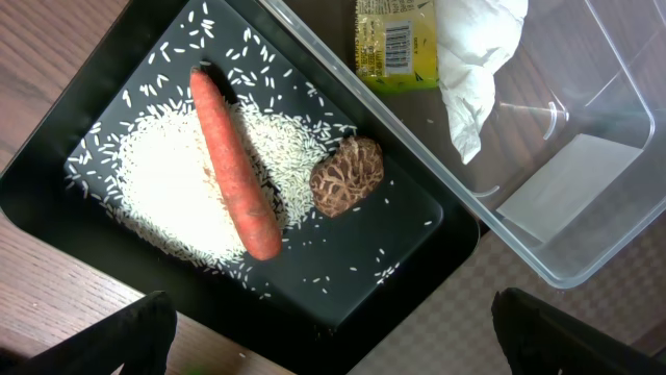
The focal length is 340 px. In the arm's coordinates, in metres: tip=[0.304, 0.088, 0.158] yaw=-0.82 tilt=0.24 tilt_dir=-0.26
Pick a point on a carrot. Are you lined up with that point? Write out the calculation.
Carrot: pixel (253, 217)
Where the gripper would land: (288, 161)
Offset right in the image ≈ -0.027 m
Offset up in the image ≈ -0.030 m
Image right, in the arm's axes = (cos(yaw), sin(yaw)) = (cos(-0.82), sin(-0.82)) = (0.682, -0.731)
Image up, in the arm's axes = (-sin(yaw), cos(yaw)) = (0.731, 0.682)
Move = offset right × image right + offset up × image up = -0.027 × (0.682, -0.731) + (-0.030) × (0.731, 0.682) = (-0.040, -0.001) m
Target = tip + move = (0.304, 0.088) + (-0.040, -0.001) = (0.264, 0.087) m
Distance to move = √((-0.040)² + (-0.001)²) = 0.040 m
Lined up (within 0.02 m)? 0.040 ≥ 0.02, so no
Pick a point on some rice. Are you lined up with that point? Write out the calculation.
Rice: pixel (164, 173)
Where the gripper would land: (288, 161)
Offset right in the image ≈ -0.086 m
Offset up in the image ≈ -0.004 m
Image right, in the arm's axes = (cos(yaw), sin(yaw)) = (cos(-0.82), sin(-0.82)) = (0.682, -0.731)
Image up, in the arm's axes = (-sin(yaw), cos(yaw)) = (0.731, 0.682)
Move = offset right × image right + offset up × image up = -0.086 × (0.682, -0.731) + (-0.004) × (0.731, 0.682) = (-0.062, 0.060) m
Target = tip + move = (0.304, 0.088) + (-0.062, 0.060) = (0.242, 0.148) m
Distance to move = √((-0.062)² + 0.060²) = 0.086 m
Lined up (within 0.02 m)? 0.086 ≥ 0.02, so no
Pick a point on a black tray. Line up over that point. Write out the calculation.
Black tray: pixel (313, 329)
Where the gripper would land: (288, 161)
Offset right in the image ≈ 0.018 m
Offset up in the image ≈ -0.160 m
Image right, in the arm's axes = (cos(yaw), sin(yaw)) = (cos(-0.82), sin(-0.82)) = (0.682, -0.731)
Image up, in the arm's axes = (-sin(yaw), cos(yaw)) = (0.731, 0.682)
Move = offset right × image right + offset up × image up = 0.018 × (0.682, -0.731) + (-0.160) × (0.731, 0.682) = (-0.105, -0.122) m
Target = tip + move = (0.304, 0.088) + (-0.105, -0.122) = (0.199, -0.034) m
Distance to move = √((-0.105)² + (-0.122)²) = 0.161 m
Lined up before the move (within 0.02 m)? 0.161 ≥ 0.02, so no
